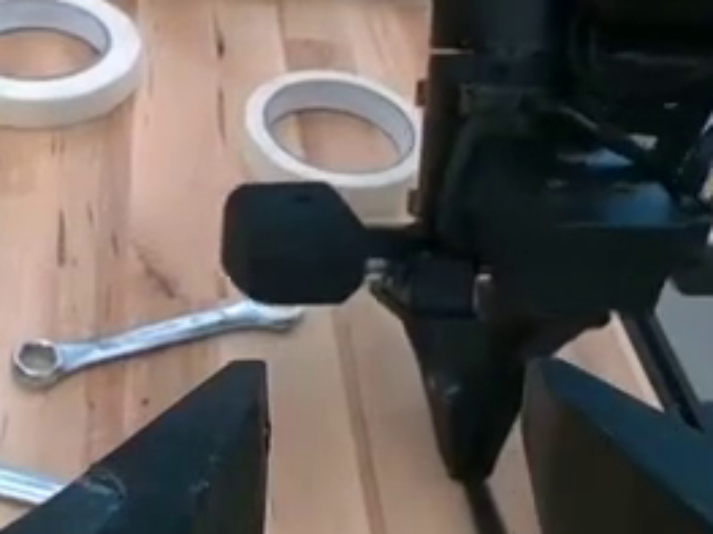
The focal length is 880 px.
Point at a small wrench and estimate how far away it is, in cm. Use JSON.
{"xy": [42, 361], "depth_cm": 34.2}
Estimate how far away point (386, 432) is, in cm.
34.6
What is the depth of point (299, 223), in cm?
28.6
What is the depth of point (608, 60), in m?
0.26
